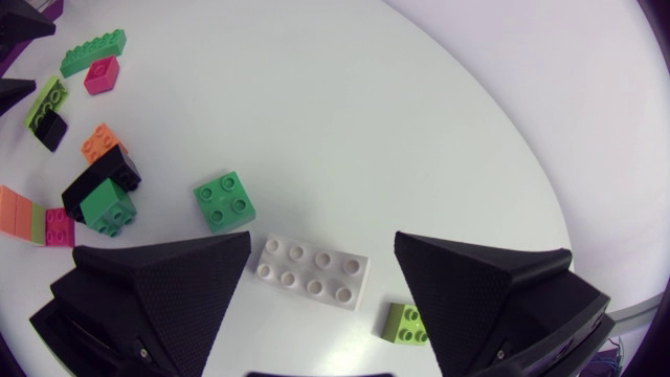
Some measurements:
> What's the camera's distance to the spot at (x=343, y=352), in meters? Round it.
About 0.14 meters.
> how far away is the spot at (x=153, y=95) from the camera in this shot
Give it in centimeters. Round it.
About 16 centimeters.
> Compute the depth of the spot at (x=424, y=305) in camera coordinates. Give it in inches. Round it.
3 inches, roughly.
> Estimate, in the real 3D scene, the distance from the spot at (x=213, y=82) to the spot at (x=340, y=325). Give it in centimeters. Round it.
About 23 centimeters.
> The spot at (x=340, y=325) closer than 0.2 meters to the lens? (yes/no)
yes
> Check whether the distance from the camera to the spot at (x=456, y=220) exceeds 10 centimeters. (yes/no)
yes
